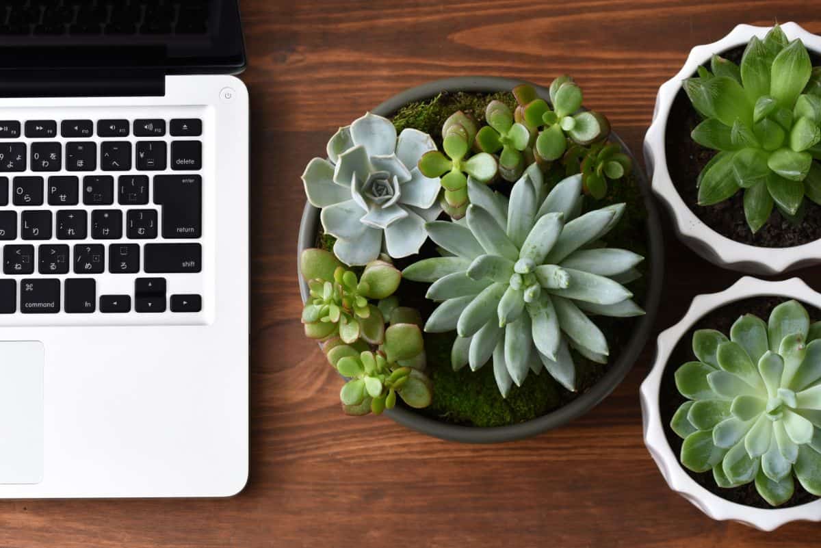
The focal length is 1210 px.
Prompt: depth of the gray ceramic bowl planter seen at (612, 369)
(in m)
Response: The camera is 0.619 metres from the gray ceramic bowl planter seen at (612, 369).

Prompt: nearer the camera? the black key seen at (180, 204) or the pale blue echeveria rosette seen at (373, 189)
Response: The pale blue echeveria rosette sits closer.

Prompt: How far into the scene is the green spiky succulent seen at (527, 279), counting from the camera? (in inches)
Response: The green spiky succulent seen at (527, 279) sits about 21.8 inches away.

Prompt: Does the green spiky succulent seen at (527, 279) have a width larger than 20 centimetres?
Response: No.

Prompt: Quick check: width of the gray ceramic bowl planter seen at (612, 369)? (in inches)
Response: About 7.4 inches.

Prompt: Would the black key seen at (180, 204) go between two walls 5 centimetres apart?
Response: Yes.

